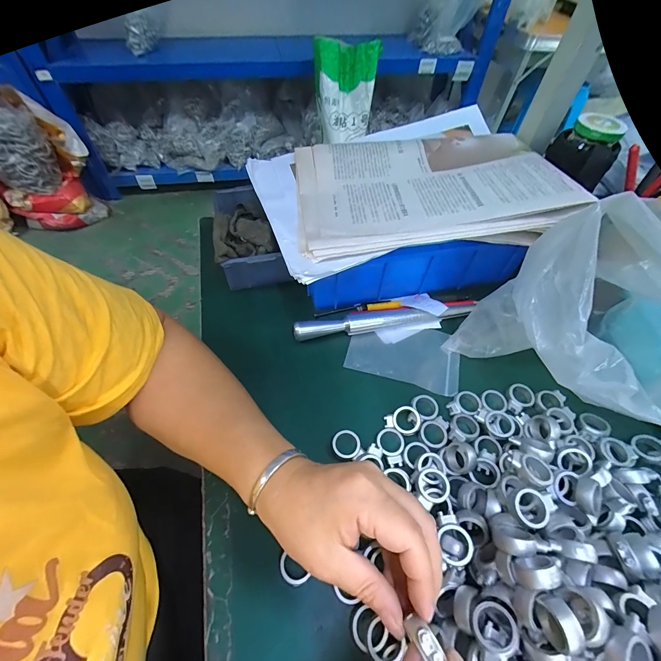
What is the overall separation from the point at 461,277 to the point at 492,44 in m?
1.53

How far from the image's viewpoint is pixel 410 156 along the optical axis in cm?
39.2

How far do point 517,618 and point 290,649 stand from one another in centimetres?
15.3

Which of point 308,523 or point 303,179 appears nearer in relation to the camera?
point 308,523

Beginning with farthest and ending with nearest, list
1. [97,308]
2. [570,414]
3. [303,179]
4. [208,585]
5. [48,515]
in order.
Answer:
[303,179] > [570,414] > [208,585] > [97,308] > [48,515]

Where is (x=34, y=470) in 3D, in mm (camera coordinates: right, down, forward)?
(-153, 72, 166)

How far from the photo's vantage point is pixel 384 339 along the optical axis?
0.38 m

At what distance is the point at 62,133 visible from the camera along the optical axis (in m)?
1.93

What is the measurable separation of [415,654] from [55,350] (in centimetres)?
25.0

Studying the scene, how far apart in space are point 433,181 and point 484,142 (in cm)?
10.6

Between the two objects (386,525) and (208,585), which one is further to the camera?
(208,585)

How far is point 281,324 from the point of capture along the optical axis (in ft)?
1.27

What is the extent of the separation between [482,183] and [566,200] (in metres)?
0.08

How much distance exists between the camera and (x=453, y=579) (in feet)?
0.76

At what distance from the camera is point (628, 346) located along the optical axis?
1.025 ft

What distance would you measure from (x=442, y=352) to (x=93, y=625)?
0.35 metres

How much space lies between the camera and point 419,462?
27.9 centimetres

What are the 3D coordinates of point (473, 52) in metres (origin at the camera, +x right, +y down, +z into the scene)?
(0.617, -1.196, 1.382)

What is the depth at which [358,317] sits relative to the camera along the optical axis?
37.0 centimetres

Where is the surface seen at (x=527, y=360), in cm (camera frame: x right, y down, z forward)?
(23.1, 3.5, 37.7)

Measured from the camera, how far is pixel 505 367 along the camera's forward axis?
0.38m

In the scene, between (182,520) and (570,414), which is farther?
(182,520)

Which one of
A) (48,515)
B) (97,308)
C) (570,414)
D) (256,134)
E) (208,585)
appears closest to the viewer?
(48,515)
